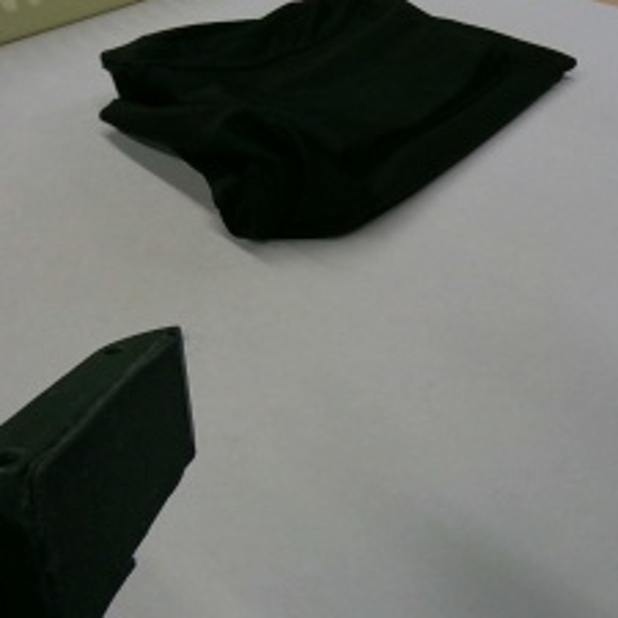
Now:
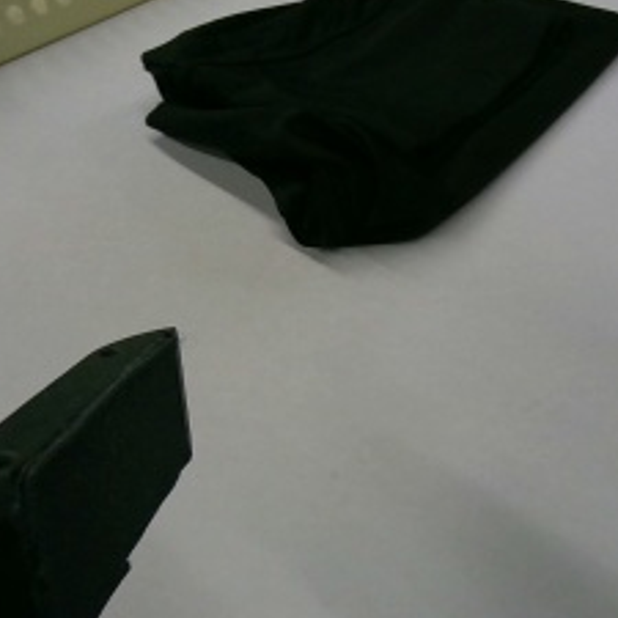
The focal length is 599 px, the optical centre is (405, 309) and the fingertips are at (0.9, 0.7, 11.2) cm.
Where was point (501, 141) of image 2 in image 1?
[432, 154]
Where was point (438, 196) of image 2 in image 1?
[364, 197]
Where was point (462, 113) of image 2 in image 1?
[397, 126]
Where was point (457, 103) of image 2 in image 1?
[394, 117]
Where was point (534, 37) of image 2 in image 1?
[471, 65]
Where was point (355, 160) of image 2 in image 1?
[286, 157]
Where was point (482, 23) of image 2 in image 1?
[425, 49]
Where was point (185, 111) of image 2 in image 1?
[138, 107]
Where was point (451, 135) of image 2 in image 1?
[384, 145]
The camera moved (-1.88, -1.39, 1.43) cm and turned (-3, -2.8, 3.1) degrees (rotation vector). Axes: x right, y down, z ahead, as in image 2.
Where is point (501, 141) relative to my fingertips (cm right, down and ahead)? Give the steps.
Same point in image 1: (432, 154)
Lens distortion: small
With the camera's turn undone = (432, 154) rotated by (3, 2.8, -3.1) degrees = (453, 117)
Parallax in x = 453 − 501 = -48 px
Pixels from centre = 453 − 405 = 48 px
Depth = (focal length × move right − pixels from centre × move ahead) ÷ parallax = (599 × (-1.88) − 48 × 1.43) ÷ (-48) = (-1126.12 − 68.64) ÷ (-48) = -1194.76 ÷ (-48) = 24.9 cm
Right of the camera = (x − centre x) × depth ÷ focal length = (501 − 405) × 24.9 ÷ 599 = 4.0 cm
Down from the camera = (y − centre y) × depth ÷ focal length = (141 − 309) × 24.9 ÷ 599 = -7.0 cm
Offset = (right, down, depth) − fingertips = (4.0, -7.0, 24.9) − (0.9, 0.7, 11.2) = (3.1, -7.7, 13.7) cm
Would the fingertips close on that exact spot? no
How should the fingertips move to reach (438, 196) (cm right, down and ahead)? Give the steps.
Same point in image 1: (364, 197)
Lens distortion: small
With the camera's turn undone = (364, 197) rotated by (3, 2.8, -3.1) degrees = (386, 166)
Parallax in x = 386 − 438 = -52 px
Pixels from centre = 386 − 405 = -19 px
Depth = (focal length × move right − pixels from centre × move ahead) ÷ parallax = (599 × (-1.88) − (-19) × 1.43) ÷ (-52) = (-1126.12 − (-27.17)) ÷ (-52) = -1098.95 ÷ (-52) = 21.1 cm
Right of the camera = (x − centre x) × depth ÷ focal length = (438 − 405) × 21.1 ÷ 599 = 1.2 cm
Down from the camera = (y − centre y) × depth ÷ focal length = (196 − 309) × 21.1 ÷ 599 = -4.0 cm
Offset = (right, down, depth) − fingertips = (1.2, -4.0, 21.1) − (0.9, 0.7, 11.2) = (0.3, -4.7, 9.9) cm
Would the fingertips close on that exact spot? no
